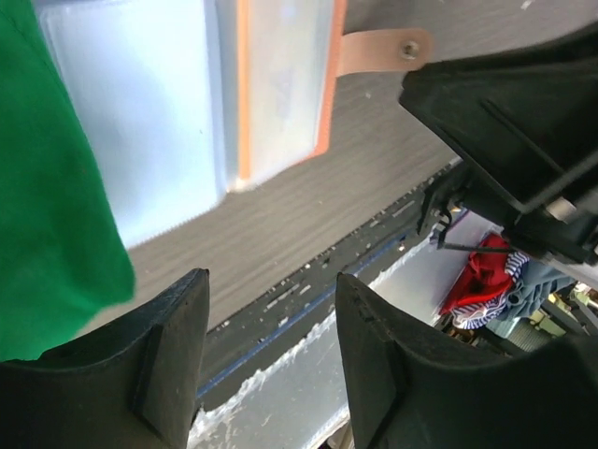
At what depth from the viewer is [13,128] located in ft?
0.36

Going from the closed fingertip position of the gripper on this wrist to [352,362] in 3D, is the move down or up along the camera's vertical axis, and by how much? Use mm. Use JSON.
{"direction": "down", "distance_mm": 19}

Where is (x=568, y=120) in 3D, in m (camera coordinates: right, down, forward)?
(0.115, -0.045, 0.178)

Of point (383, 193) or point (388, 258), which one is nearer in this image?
point (383, 193)

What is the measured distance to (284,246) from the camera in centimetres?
28.4

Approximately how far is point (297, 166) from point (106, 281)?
0.13m

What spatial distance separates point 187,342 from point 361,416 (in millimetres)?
49

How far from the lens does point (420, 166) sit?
1.279ft

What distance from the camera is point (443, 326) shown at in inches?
36.91

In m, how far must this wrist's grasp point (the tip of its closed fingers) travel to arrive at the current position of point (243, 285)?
0.13

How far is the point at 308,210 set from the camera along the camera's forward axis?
0.921ft

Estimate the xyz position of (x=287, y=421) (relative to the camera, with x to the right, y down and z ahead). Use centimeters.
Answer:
(-1.5, 25.2, 51.3)

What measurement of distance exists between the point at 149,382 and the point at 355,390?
57 millimetres

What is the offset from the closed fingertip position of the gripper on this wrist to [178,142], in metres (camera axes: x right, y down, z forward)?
(-0.038, -0.052, 0.012)

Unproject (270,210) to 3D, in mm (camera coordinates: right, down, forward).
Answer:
(-18, -9, 248)

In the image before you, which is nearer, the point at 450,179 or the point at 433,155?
the point at 433,155

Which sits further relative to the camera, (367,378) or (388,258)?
(388,258)

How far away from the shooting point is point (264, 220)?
0.821ft

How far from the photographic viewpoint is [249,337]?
0.32 metres

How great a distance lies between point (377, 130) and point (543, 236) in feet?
0.81

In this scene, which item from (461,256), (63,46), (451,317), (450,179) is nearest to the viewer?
(63,46)

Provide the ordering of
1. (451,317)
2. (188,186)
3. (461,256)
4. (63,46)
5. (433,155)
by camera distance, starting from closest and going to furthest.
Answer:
(63,46)
(188,186)
(433,155)
(461,256)
(451,317)

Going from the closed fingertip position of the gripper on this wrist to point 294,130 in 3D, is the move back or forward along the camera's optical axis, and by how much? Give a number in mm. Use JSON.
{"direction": "forward", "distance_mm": 65}

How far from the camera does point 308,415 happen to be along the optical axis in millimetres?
583

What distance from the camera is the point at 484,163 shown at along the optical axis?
7.81 inches

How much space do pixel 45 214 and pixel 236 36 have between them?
0.315 feet

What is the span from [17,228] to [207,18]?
3.79 inches
